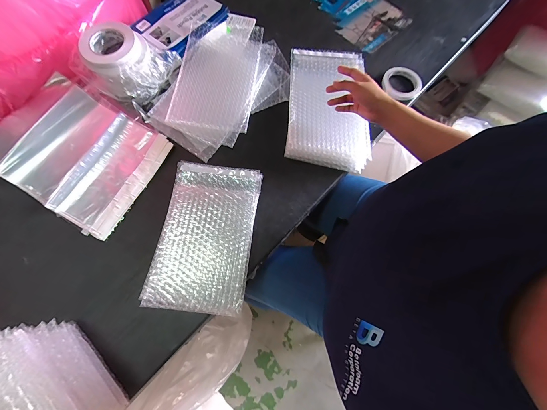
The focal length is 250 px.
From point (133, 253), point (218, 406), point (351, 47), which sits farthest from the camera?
point (218, 406)

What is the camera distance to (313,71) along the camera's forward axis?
66.3cm

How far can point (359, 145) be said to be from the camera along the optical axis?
57.8 centimetres

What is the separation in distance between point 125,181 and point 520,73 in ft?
6.092

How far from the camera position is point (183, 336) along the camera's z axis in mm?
485

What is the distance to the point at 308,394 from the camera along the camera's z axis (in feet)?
3.544

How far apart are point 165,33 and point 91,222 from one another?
0.506 meters

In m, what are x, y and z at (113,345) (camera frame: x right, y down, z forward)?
(-0.297, 0.262, 0.469)

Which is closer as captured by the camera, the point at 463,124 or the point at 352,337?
the point at 352,337

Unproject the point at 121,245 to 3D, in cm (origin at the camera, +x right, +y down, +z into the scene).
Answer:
(-31.6, 8.3, 52.2)

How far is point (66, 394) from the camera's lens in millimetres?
361

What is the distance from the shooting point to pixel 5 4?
0.491 m

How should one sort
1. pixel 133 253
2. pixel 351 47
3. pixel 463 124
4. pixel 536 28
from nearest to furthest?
pixel 133 253
pixel 351 47
pixel 463 124
pixel 536 28

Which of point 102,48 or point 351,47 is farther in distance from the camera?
point 351,47

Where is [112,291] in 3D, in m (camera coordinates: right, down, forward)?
(-0.314, 0.169, 0.491)

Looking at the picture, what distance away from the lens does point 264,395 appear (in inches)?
42.52

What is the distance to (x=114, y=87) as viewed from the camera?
0.611 m

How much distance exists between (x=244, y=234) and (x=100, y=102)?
0.511 m

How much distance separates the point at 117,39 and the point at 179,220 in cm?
47.0

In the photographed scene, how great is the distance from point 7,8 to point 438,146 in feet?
2.833

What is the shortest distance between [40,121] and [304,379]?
127.9 centimetres

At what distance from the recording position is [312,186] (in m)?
0.590

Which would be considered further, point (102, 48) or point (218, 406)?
point (218, 406)
